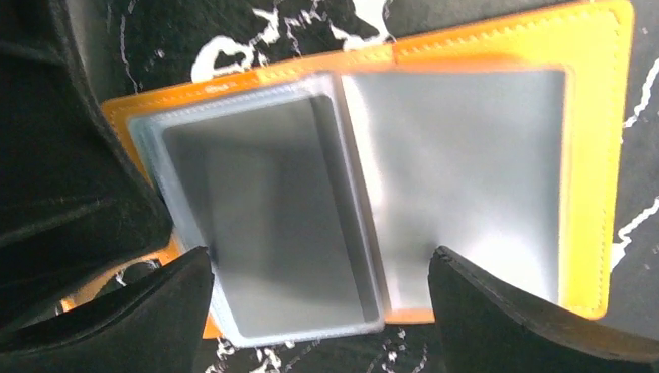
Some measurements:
Does point (577, 159) or point (581, 333) sit farther from the camera? Use a full sentence. Measured from the camera, the farther of point (577, 159) and point (581, 333) is point (577, 159).
How far is point (277, 139) to point (313, 331)? Use a full sentence. In the real scene, point (277, 139) and point (313, 331) are separated by 0.080 m, point to point.
Estimate how far from the lens point (313, 331) is. Use a full sentence. The camera's distance to point (313, 331) comes out to 0.170 m.
